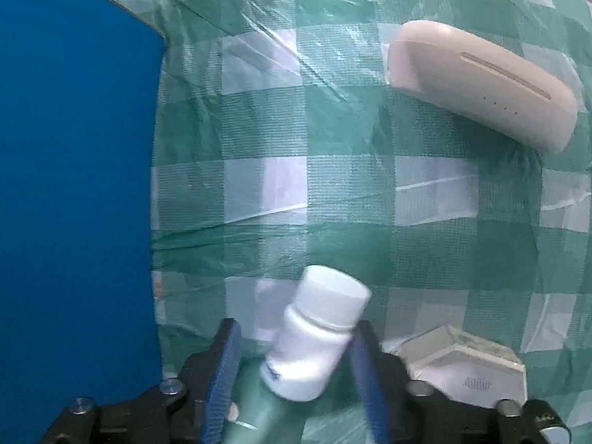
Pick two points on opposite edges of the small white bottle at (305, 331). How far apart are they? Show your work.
Real size ≈ 2.5 cm
Opposite edges: (282, 320), (344, 350)
Apparent size = √((344 - 282)² + (350 - 320)²) = 69 px
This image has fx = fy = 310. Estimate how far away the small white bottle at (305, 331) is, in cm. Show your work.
Distance = focal length · real size / apparent size = 310 · 2.5 / 69 = 11.2 cm
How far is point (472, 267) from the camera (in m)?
0.114
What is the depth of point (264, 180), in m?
0.124
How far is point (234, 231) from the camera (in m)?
0.131
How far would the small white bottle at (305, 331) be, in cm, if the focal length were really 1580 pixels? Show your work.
Distance = focal length · real size / apparent size = 1580 · 2.5 / 69 = 57.2 cm
